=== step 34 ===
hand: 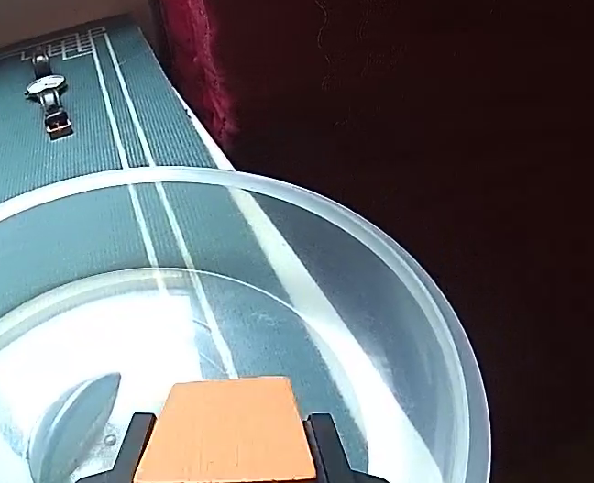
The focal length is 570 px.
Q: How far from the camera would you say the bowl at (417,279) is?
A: 18.4 centimeters
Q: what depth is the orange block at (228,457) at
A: 9.4 centimeters
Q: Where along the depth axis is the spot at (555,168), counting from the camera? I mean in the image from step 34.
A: 47.4 centimeters
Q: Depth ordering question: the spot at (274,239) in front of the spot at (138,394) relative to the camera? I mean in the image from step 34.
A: no
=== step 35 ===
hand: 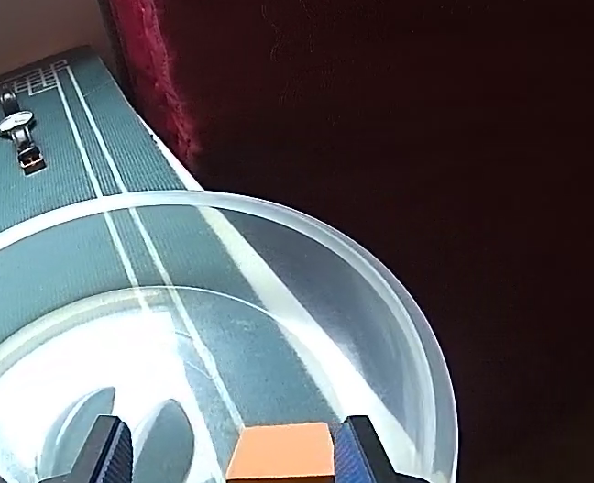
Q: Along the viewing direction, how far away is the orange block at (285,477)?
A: 14.0 centimeters
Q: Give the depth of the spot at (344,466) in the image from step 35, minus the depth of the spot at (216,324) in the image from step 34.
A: -10.1 centimeters
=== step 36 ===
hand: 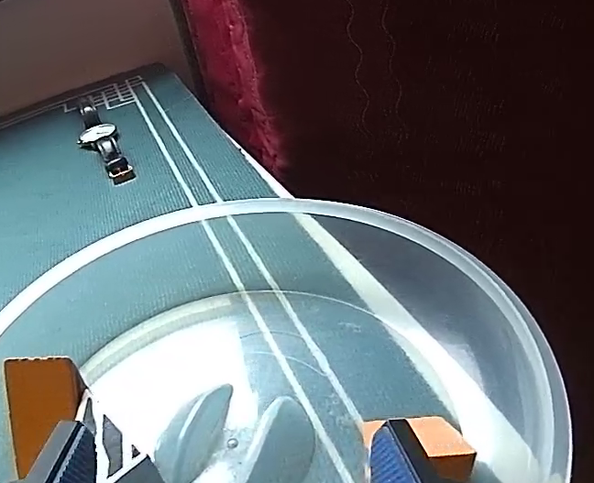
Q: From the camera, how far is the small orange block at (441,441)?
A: 16.1 centimeters
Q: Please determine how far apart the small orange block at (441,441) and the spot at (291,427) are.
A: 6.3 centimeters
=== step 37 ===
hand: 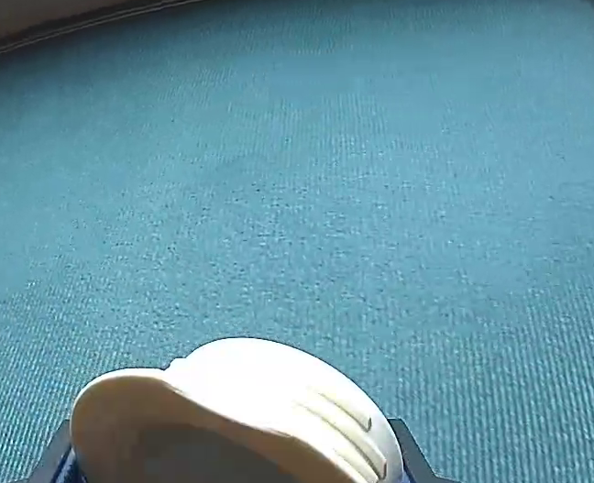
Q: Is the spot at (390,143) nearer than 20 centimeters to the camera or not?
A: no
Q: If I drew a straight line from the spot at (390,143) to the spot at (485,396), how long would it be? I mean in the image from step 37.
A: 13.1 centimeters
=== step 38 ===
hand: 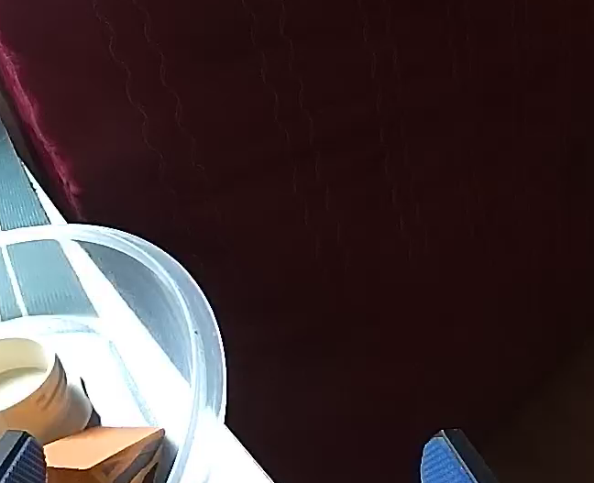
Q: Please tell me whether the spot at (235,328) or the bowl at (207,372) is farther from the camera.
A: the spot at (235,328)
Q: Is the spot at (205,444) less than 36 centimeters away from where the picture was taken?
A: yes
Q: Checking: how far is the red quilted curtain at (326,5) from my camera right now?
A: 41.2 centimeters
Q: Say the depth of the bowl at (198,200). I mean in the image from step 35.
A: 24.7 centimeters
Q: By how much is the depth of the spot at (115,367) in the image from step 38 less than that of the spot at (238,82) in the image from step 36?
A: 19.7 centimeters
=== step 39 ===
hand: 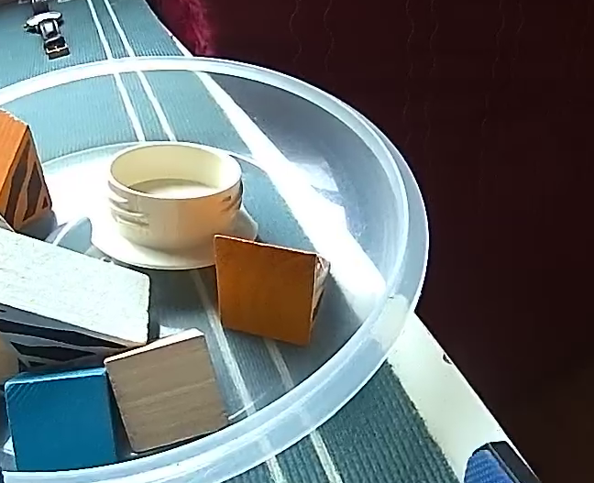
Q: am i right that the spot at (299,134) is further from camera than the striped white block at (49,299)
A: yes
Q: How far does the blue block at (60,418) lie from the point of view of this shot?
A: 14.0 centimeters
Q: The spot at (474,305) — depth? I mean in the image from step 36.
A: 21.4 centimeters
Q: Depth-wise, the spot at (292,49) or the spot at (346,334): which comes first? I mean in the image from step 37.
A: the spot at (346,334)
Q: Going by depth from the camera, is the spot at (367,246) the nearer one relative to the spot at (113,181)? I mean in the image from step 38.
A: no
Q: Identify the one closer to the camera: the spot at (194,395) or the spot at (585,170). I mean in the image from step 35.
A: the spot at (194,395)
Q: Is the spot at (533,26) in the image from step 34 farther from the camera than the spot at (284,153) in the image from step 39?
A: yes
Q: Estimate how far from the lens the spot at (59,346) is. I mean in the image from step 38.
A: 23.3 centimeters
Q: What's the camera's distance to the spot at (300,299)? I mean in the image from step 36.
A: 26.1 centimeters
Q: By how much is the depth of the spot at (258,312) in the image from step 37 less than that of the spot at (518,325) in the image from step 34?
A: 39.6 centimeters
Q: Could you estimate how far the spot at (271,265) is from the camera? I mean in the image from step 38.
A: 48.0 centimeters
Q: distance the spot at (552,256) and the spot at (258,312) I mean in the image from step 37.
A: 11.0 centimeters
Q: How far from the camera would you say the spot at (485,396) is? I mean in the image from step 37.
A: 16.0 centimeters
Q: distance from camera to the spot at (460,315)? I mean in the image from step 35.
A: 58.8 centimeters
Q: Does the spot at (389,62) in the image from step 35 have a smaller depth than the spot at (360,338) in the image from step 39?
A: no
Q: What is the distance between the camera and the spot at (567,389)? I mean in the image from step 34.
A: 75.9 centimeters
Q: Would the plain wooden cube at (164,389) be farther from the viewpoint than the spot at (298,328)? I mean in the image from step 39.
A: no
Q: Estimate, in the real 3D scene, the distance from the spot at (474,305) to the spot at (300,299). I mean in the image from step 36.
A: 8.3 centimeters
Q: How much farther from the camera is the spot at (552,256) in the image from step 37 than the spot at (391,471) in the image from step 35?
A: 9.8 centimeters
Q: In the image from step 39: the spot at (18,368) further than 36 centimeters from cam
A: no
